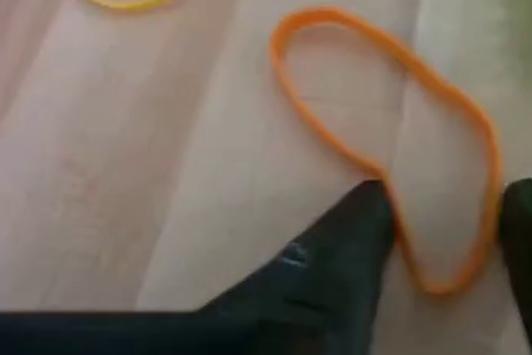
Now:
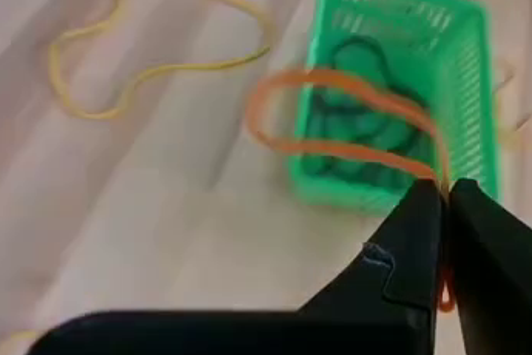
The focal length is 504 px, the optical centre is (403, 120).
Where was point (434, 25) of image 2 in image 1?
out of view
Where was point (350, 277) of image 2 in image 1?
on the gripper
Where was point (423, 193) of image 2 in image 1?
on the gripper
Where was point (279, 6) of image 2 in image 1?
out of view
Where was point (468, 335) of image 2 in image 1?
on the gripper
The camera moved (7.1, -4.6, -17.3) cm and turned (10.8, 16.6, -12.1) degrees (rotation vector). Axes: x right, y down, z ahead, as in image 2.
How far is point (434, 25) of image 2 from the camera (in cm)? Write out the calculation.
Same point in image 1: out of view, so can't triangulate
Estimated depth ≈ 34.8 cm
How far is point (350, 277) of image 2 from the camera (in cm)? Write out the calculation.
Same point in image 1: it moves with the camera, so can't triangulate
Estimated depth ≈ 6.5 cm
